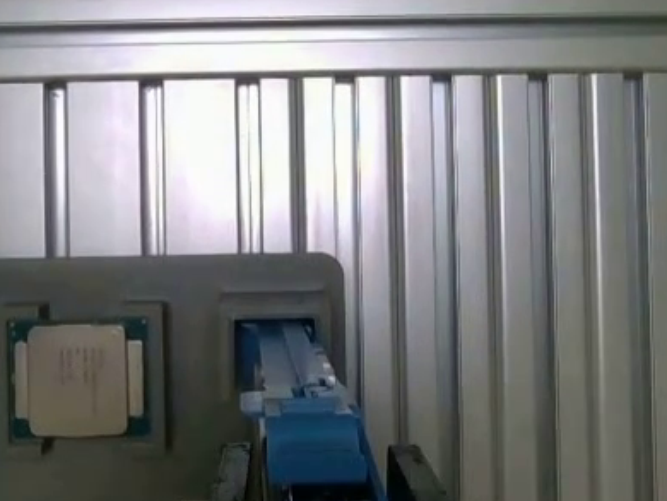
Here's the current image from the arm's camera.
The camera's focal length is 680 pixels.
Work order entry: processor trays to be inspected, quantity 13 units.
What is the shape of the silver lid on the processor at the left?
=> Roughly square with rounded corners
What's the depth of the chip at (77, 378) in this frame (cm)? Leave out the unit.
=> 24.3
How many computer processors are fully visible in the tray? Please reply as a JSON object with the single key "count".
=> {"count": 1}
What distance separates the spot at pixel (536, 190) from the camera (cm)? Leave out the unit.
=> 28.4
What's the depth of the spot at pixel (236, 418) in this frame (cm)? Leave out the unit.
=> 26.3
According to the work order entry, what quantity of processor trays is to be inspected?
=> 13 units
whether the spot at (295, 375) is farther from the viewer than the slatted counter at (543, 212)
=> No
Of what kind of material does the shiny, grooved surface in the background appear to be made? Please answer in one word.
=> Metal
